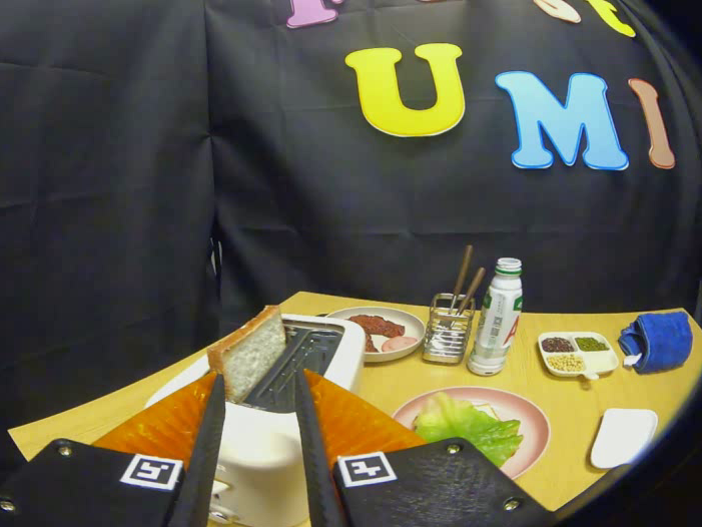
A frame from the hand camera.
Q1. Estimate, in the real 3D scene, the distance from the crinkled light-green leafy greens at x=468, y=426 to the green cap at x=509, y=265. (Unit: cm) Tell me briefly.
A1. About 24.8 cm.

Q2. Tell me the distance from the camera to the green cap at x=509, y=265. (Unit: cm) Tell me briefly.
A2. Roughly 41.9 cm.

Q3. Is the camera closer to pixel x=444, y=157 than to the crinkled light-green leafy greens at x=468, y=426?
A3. no

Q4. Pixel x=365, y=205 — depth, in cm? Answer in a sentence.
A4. That's 81.2 cm.

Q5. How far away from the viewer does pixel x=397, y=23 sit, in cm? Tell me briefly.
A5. Roughly 66.4 cm from the viewpoint.

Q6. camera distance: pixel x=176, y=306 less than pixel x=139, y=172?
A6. no

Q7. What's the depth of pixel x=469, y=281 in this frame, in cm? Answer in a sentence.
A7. Its depth is about 79.9 cm.

